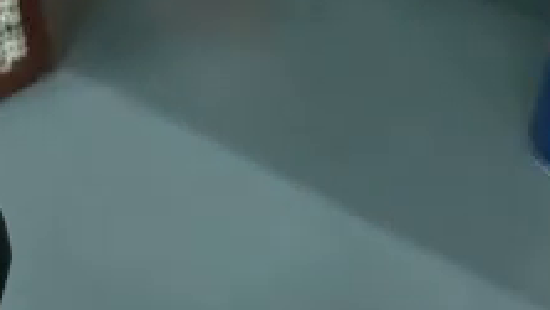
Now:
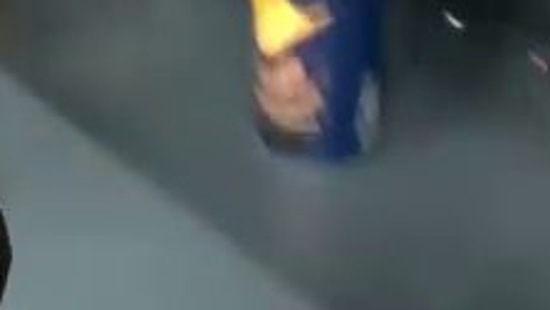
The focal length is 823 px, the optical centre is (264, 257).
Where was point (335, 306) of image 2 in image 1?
out of view
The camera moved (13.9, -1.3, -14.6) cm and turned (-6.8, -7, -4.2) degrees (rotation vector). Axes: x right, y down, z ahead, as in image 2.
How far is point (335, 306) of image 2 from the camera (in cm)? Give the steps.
Match in image 1: out of view, so can't triangulate
Estimated depth ≈ 37.9 cm
